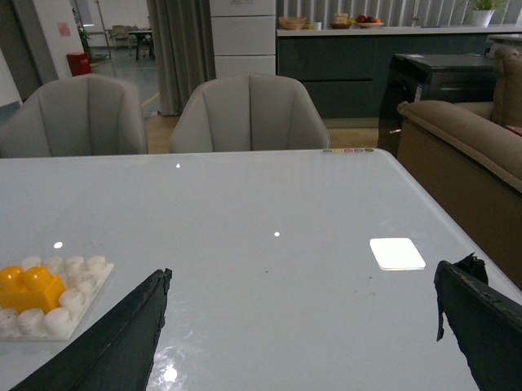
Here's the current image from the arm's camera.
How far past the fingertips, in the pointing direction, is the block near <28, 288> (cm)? 20.0 cm
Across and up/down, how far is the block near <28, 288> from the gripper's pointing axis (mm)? left by 285 mm, down by 213 mm
